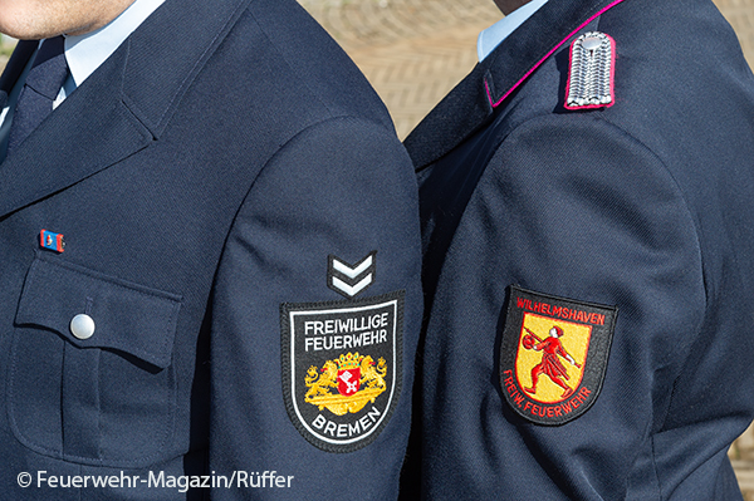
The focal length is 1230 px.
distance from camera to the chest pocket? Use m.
0.731
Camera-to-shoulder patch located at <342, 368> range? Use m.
0.708
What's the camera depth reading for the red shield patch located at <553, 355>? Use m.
0.691
